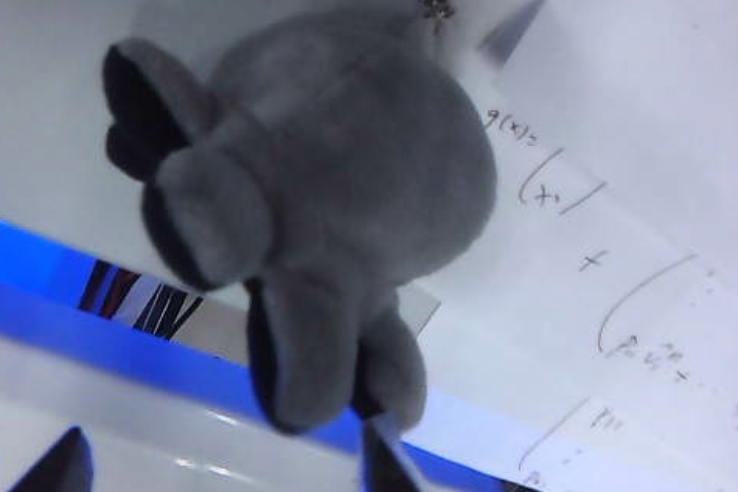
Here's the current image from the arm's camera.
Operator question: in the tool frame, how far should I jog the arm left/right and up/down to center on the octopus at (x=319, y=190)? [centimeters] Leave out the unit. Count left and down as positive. (-1.3, -2.0)
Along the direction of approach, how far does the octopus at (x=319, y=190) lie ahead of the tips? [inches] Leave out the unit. 1.1
